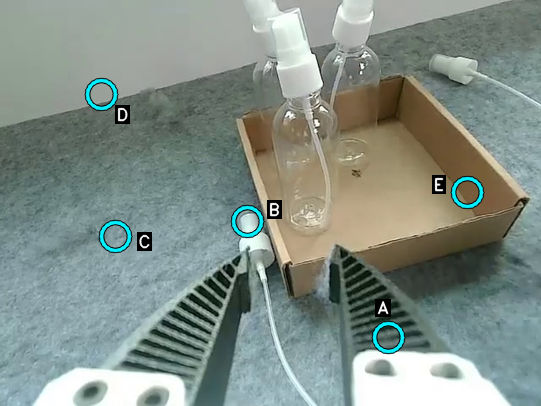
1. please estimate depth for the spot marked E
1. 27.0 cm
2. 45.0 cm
1.
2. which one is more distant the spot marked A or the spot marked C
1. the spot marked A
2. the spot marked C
2.
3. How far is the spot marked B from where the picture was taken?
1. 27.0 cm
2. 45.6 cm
1.
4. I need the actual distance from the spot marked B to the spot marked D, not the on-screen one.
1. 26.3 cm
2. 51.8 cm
1.
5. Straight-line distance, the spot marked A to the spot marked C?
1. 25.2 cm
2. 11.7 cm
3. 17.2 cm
1.
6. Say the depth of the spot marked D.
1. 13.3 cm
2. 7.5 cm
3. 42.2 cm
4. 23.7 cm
3.
